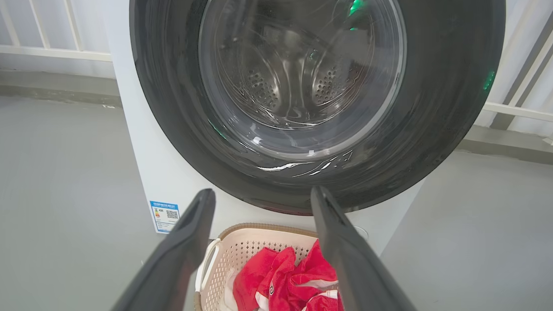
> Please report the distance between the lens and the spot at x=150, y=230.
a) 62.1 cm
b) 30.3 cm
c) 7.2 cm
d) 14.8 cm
a
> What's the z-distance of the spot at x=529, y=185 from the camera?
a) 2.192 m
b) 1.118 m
b
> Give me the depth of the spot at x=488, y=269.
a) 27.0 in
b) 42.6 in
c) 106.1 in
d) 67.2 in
a
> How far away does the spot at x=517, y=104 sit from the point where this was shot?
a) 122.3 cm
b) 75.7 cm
a
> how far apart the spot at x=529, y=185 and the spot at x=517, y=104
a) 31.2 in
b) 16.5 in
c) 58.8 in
b
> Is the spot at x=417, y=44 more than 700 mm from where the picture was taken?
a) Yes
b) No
b
